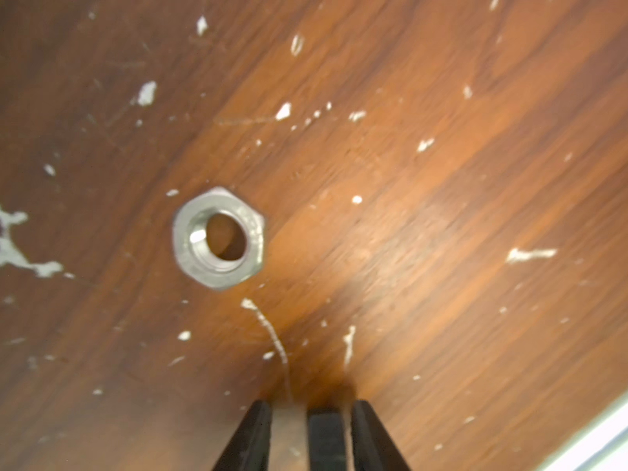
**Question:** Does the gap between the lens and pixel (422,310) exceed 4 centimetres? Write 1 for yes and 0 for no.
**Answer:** 1

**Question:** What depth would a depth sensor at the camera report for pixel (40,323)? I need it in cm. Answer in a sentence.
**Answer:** It's roughly 7.9 centimetres from the lens.

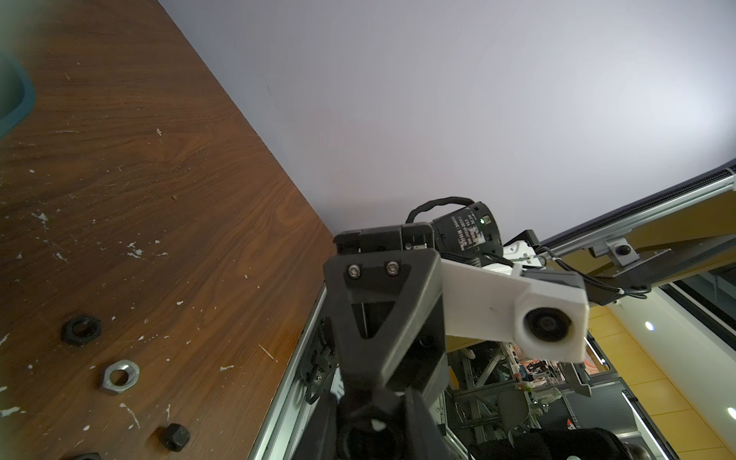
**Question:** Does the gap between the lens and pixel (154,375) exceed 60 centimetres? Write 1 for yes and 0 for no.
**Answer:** 0

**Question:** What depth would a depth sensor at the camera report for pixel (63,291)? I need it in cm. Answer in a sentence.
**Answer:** It's roughly 22.2 centimetres from the lens.

